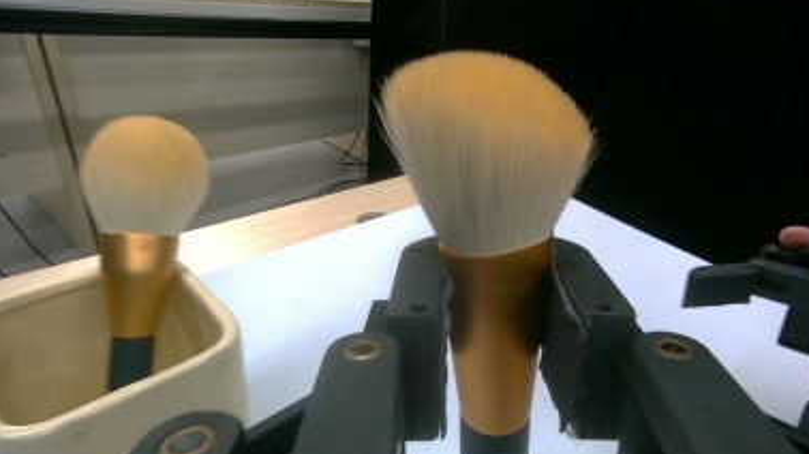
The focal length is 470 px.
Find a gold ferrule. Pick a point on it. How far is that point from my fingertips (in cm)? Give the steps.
Where the fingertips would meet: pixel (487, 277), depth ≈ 11.4 cm
Gold ferrule: pixel (135, 253), depth ≈ 19.7 cm
Forward = object depth − fingertip depth = 19.7 − 11.4 = 8.3 cm
Right of the fingertips ≈ -14.3 cm
Down from the fingertips ≈ -0.4 cm
Distance = √(forward² + right² + down²) = √(8.3² + (-14.3)² + (-0.4)²) = 16.5 cm
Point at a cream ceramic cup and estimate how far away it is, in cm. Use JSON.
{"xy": [71, 429], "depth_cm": 14.8}
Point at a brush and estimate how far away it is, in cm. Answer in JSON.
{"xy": [142, 172], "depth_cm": 19.0}
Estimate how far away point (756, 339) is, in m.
0.429
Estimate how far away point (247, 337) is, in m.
0.332
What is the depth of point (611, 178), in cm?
116.4
